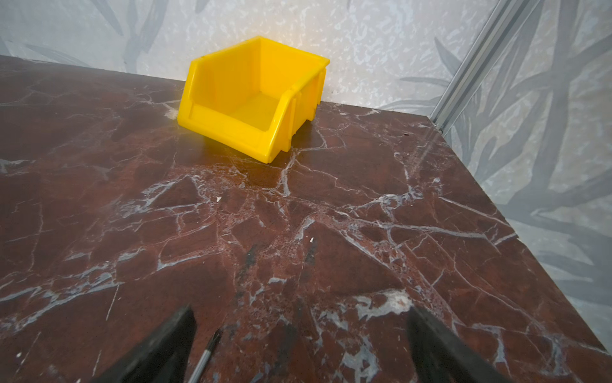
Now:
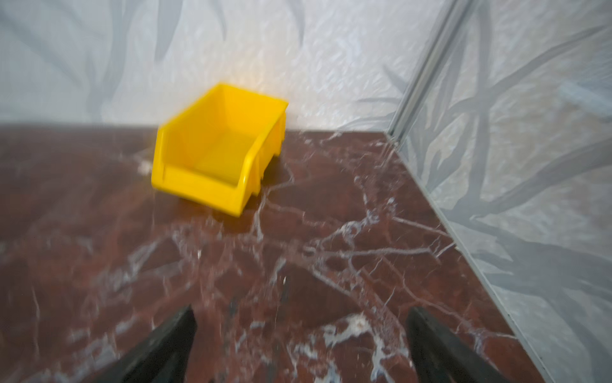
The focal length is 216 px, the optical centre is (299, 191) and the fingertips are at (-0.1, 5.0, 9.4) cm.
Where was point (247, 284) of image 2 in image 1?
[269, 237]
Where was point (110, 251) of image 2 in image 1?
[125, 182]
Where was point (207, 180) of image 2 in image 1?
[236, 122]
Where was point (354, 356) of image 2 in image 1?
[394, 337]
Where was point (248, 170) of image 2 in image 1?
[282, 114]
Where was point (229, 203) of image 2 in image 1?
[258, 147]
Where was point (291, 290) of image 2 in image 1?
[318, 251]
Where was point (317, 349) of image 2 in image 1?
[347, 320]
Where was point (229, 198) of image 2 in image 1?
[259, 141]
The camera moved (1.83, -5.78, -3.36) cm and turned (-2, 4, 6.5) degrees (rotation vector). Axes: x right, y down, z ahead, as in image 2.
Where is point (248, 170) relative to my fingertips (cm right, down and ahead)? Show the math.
Same point in image 1: (282, 114)
Lens distortion: small
Without the rotation = (282, 114) rotated by (2, -4, -6.5) degrees = (257, 108)
Parallax in y = 108 − 170 = -62 px
Pixels from centre = 108 − 191 = -83 px
Depth = (focal length × move down − pixels from centre × move ahead) / parallax = (216 × (-5.78) − (-83) × (-3.36)) / (-62) = (-1248.48 − 278.88) / (-62) = -1527.36 / (-62) = 24.6 cm
Right of the camera ≈ -5.8 cm
Down from the camera ≈ -2.2 cm
Offset = (right, down, depth) − fingertips = (-5.8, -2.2, 24.6) − (-0.1, 5.0, 9.4) = (-5.7, -7.2, 15.2) cm
Would the fingertips close on that exact spot? no
